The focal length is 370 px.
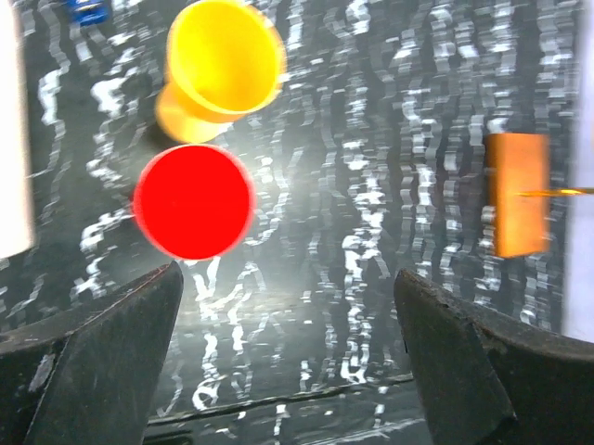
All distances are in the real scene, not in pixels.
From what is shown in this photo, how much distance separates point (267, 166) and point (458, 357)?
38.5 cm

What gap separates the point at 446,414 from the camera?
9.8 cm

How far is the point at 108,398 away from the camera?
0.09m

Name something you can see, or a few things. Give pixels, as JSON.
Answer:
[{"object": "red glass", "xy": [193, 201]}]

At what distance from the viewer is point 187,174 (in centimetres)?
27.5

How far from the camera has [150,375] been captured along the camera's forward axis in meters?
0.12

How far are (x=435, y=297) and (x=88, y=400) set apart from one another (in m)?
0.09

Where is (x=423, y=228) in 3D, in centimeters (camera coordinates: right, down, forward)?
(20.7, 0.5, 56.3)

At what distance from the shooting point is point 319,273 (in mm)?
490

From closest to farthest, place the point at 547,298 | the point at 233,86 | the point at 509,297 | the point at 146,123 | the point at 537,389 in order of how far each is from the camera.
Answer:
the point at 537,389 < the point at 233,86 < the point at 146,123 < the point at 509,297 < the point at 547,298

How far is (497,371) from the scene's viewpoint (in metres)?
0.07

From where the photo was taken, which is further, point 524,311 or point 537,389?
point 524,311

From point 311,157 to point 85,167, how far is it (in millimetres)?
263

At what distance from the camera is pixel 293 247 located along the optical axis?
0.47m

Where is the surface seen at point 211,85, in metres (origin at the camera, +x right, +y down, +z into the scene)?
(-0.070, -0.124, 0.322)

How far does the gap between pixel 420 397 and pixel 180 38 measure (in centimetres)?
27.1

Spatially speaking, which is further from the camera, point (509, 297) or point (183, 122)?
point (509, 297)

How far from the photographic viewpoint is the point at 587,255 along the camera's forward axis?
722 mm
